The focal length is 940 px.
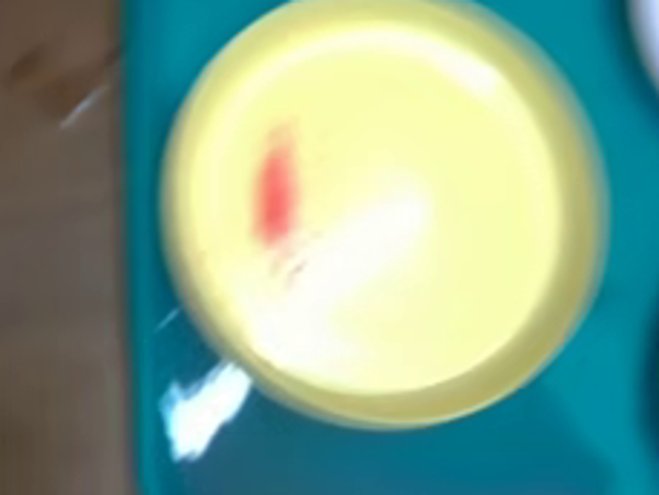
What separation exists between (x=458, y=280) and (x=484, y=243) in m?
0.02

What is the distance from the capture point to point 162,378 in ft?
1.24

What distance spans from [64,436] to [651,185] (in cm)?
28.8

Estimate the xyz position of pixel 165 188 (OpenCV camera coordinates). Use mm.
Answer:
(-68, -24, 386)

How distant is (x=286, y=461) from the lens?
38.3 centimetres

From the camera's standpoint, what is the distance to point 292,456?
384 mm

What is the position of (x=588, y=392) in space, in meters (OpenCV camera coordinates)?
(0.115, 0.065, 0.419)

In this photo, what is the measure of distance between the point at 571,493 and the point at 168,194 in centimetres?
21.7

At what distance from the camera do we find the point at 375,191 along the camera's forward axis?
410 mm

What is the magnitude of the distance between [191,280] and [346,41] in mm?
127

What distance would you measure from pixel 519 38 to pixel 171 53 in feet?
0.53

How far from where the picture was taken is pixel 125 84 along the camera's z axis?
399 millimetres

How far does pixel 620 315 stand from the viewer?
1.408ft

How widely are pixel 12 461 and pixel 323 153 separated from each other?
181mm

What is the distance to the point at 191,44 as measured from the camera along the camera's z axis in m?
0.41

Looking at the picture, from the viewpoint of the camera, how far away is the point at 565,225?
1.376ft

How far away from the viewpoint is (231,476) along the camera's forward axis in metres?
0.38

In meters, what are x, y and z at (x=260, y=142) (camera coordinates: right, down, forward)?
(-0.030, -0.044, 0.402)
